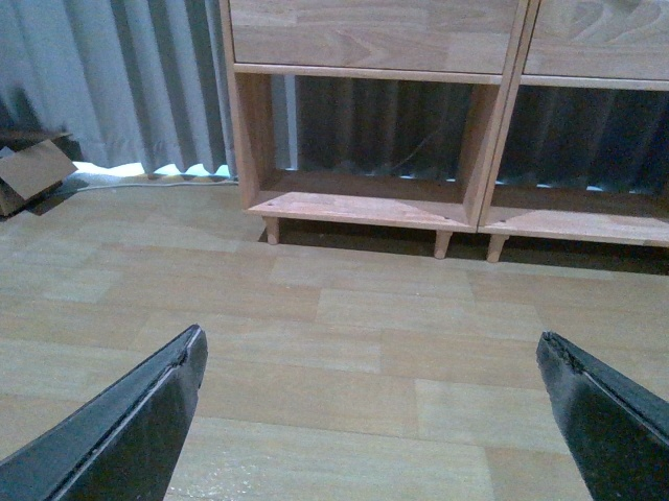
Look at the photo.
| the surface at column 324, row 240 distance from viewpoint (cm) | 118.0 |
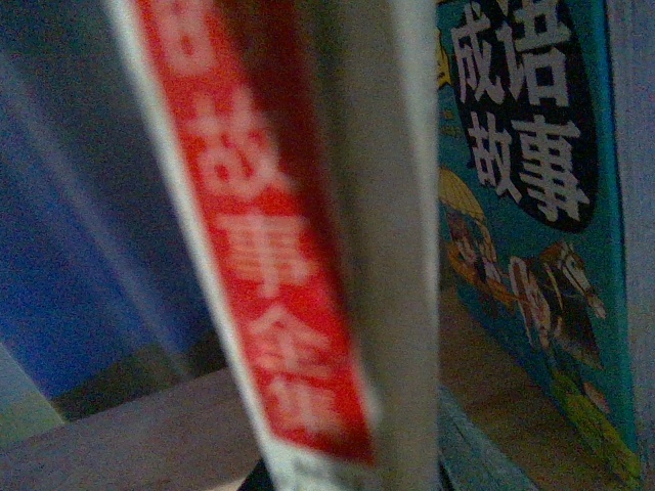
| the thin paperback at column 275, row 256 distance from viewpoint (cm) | 5.5 |
